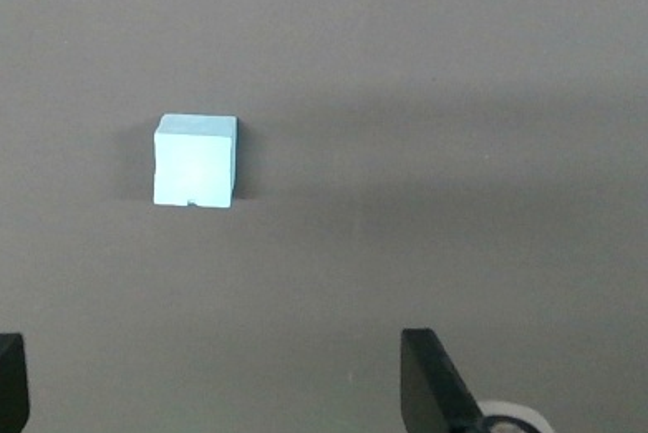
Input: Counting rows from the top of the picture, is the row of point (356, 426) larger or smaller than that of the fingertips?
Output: The row number is larger for point (356, 426).
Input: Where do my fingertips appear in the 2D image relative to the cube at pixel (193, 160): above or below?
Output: The fingertips appear below the cube at pixel (193, 160) in the 2D image.
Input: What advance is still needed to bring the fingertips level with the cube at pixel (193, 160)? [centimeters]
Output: It's 33.0 cm.
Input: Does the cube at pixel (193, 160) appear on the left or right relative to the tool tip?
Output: My answer: left.
